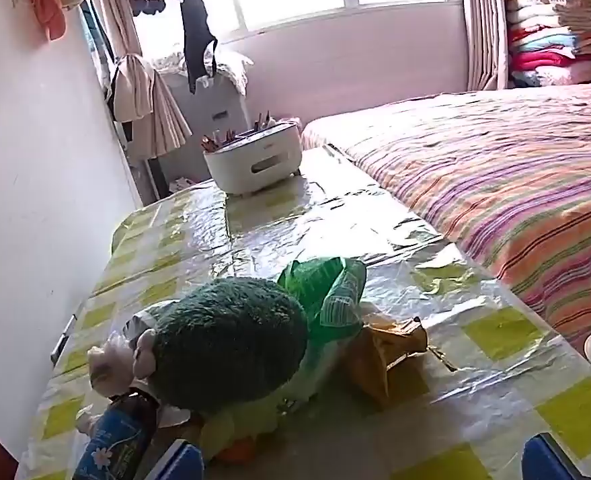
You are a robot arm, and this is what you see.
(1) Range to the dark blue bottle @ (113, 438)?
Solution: 253 mm
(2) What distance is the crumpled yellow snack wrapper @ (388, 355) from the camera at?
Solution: 283 mm
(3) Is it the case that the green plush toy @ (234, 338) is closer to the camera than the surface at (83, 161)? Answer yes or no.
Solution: yes
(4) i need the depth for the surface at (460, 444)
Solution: 228 mm
